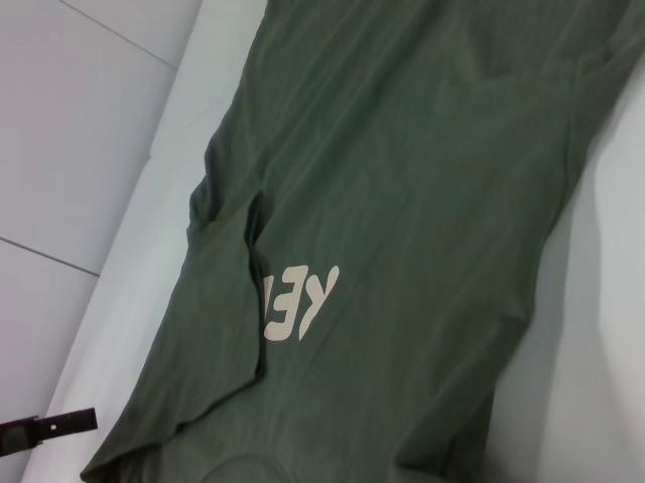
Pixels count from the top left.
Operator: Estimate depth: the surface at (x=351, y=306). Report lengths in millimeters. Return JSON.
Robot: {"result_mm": 349}
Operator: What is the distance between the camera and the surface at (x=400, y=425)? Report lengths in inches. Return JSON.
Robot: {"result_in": 10.8}
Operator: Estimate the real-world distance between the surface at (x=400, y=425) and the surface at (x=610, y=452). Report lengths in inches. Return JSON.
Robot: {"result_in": 3.6}
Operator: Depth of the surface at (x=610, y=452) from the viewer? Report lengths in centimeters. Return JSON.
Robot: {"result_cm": 21.1}
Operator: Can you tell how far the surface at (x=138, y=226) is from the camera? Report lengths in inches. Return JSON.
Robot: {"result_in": 34.0}
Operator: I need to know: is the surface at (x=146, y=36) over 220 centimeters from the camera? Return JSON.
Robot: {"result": false}
